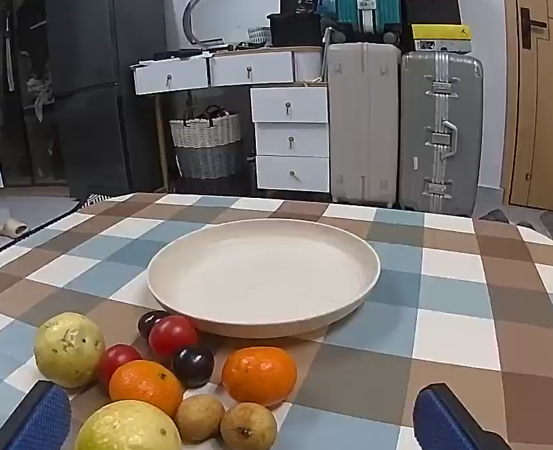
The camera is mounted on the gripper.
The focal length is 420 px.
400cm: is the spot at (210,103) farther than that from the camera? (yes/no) No
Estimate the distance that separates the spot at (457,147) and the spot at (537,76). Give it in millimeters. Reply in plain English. From the spot at (457,147) to the spot at (537,76) it is 1181mm.
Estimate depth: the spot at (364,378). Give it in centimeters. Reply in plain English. From the lens, the spot at (364,378) is about 27.8cm away.
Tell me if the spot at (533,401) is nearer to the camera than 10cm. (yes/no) No
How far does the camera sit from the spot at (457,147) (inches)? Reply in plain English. From the viewpoint of this photo, the spot at (457,147) is 70.8in away.
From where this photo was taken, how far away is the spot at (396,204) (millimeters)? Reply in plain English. The spot at (396,204) is at a depth of 2067mm.
